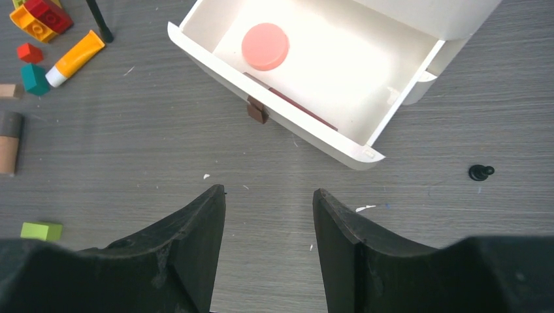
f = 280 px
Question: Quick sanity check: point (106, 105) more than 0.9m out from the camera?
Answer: No.

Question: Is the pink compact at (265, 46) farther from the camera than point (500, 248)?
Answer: Yes.

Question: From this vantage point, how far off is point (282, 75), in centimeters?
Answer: Around 34.0cm.

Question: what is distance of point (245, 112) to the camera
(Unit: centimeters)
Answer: Looks like 43.3cm.

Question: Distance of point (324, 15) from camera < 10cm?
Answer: No.

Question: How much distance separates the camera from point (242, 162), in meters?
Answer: About 0.420m from the camera.

